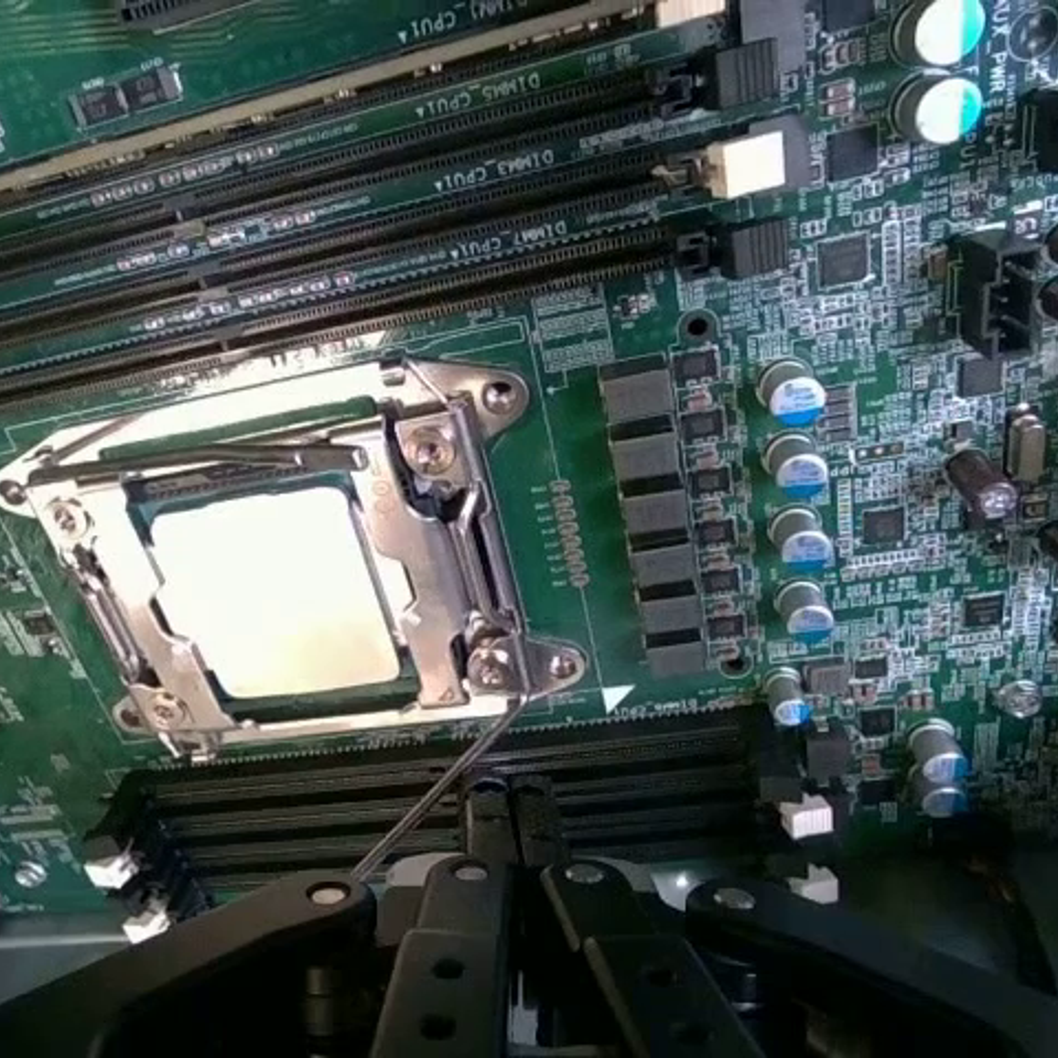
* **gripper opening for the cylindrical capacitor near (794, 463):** 1.1 cm
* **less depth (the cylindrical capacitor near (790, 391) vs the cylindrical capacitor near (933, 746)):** The cylindrical capacitor near (790, 391)
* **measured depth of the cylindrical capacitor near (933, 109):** 10.9 cm
